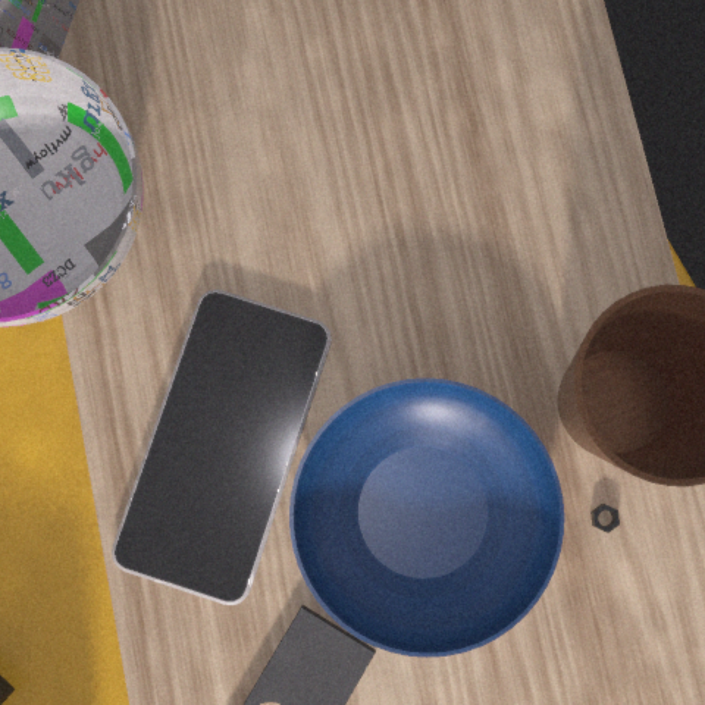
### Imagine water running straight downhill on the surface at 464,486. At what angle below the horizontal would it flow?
about 0 degrees

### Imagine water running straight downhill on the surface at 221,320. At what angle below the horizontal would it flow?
about 0 degrees

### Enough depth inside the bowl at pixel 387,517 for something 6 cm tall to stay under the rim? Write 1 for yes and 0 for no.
0

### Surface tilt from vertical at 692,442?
about 8 degrees

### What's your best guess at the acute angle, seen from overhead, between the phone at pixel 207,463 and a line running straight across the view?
about 72 degrees

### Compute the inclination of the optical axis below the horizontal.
about 82 degrees

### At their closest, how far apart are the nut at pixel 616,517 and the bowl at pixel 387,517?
about 3 cm

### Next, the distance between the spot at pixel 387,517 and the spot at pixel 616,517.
about 12 cm

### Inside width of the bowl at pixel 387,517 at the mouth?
about 13 cm

